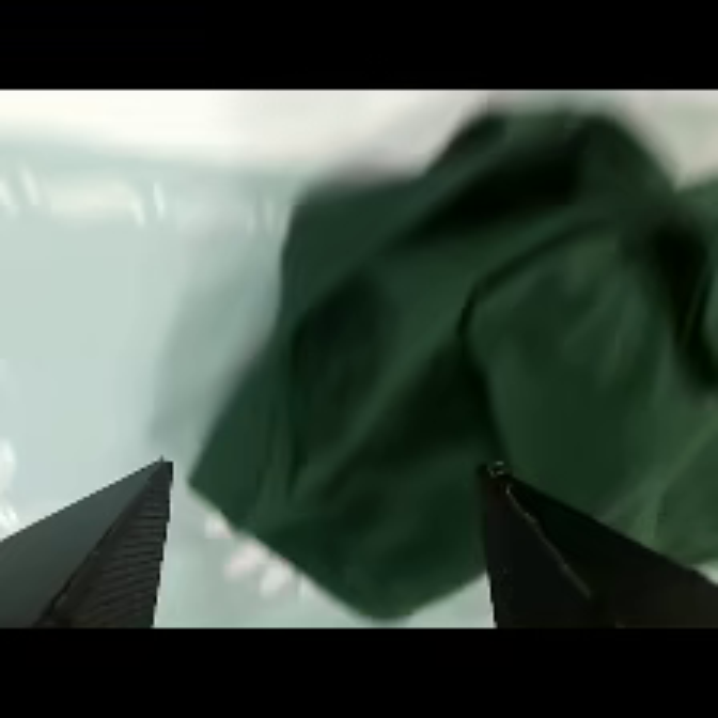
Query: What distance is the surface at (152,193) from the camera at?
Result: That's 219 mm.
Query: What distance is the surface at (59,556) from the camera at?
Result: That's 83 mm.
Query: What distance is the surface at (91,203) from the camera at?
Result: That's 213 mm.
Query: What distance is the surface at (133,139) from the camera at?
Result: That's 211 mm.
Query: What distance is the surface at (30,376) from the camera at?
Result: That's 229 mm.
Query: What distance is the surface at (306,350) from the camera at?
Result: That's 268 mm.
